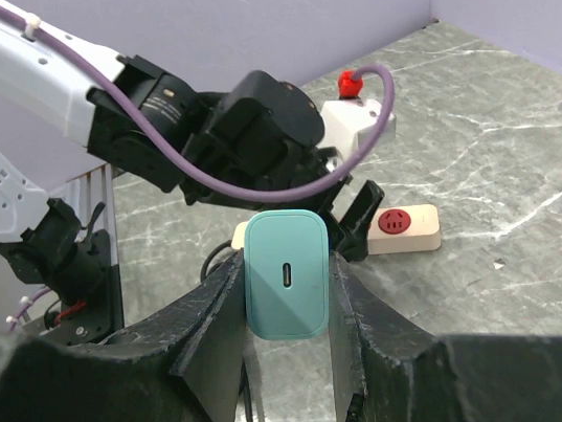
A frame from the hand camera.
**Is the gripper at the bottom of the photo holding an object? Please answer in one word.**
Yes

**depth check: the point at (551, 113) vs the teal charger plug at (286, 274), which is farther**
point at (551, 113)

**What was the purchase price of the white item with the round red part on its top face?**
The price cannot be determined from the photo.

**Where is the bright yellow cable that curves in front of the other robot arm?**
The cable is purple, not yellow.

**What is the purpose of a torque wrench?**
Tightening fasteners to a set torque

**The teal charger plug at (286, 274) to the point at (39, 200), how far in centimetres? Leave out the unit.**
43.7

